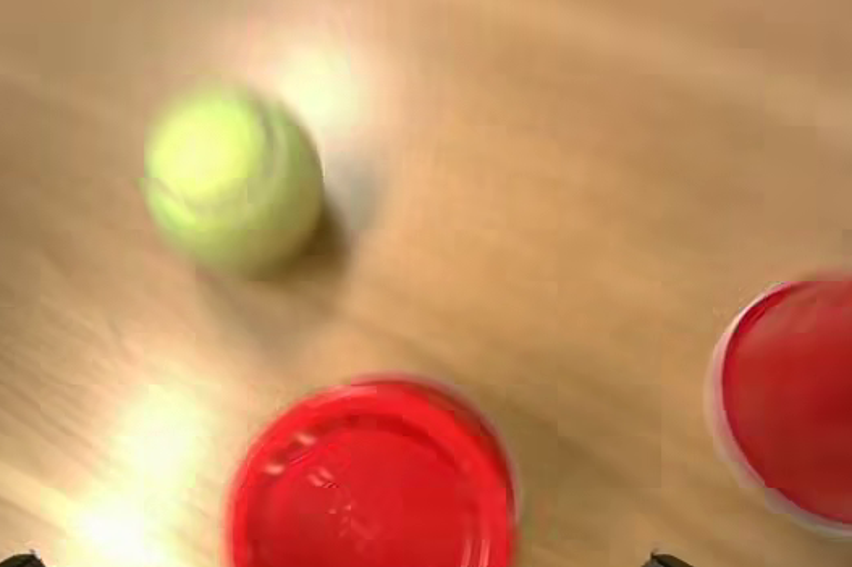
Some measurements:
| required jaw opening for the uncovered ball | 6.4 centimetres. |
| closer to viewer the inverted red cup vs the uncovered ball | The inverted red cup. |
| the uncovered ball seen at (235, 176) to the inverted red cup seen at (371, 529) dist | 12.4 centimetres. |
